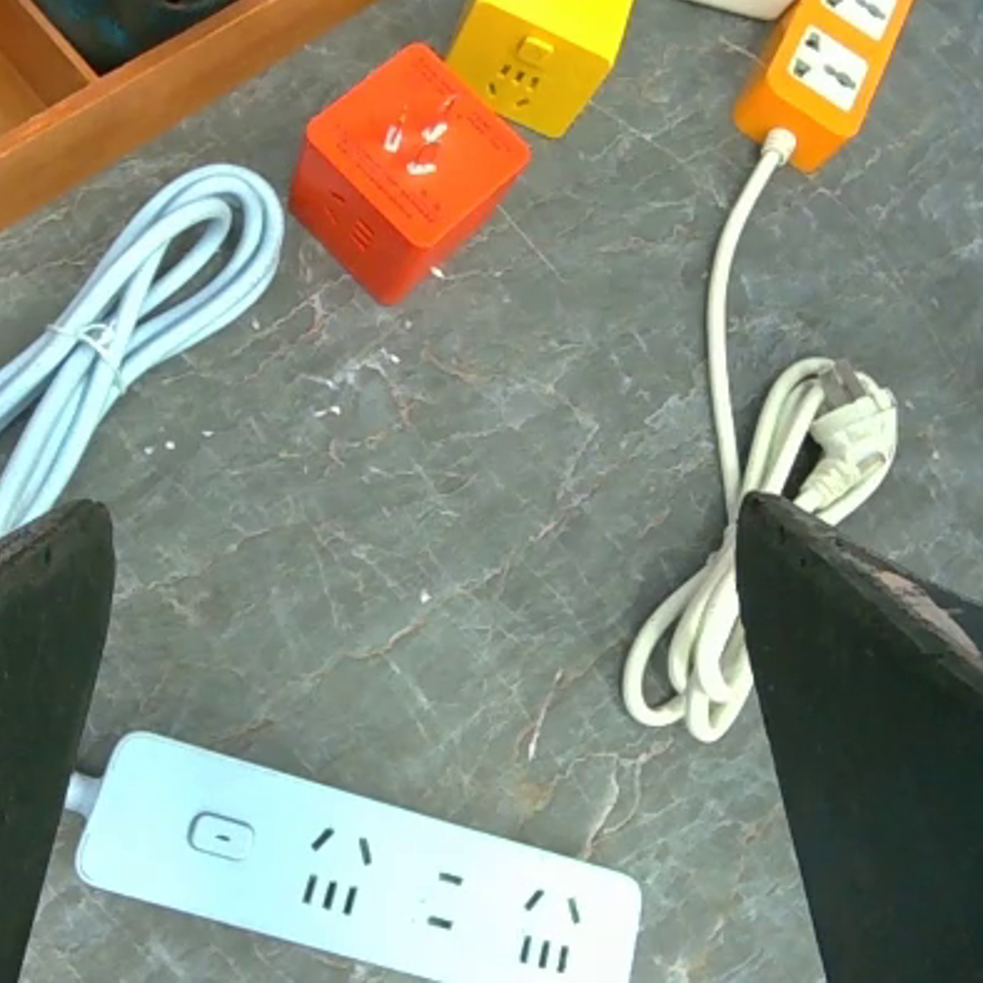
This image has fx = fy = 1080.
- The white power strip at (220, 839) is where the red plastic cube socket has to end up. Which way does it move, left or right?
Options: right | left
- left
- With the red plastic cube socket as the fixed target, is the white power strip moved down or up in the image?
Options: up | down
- up
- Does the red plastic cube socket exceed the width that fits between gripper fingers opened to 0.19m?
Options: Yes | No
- No
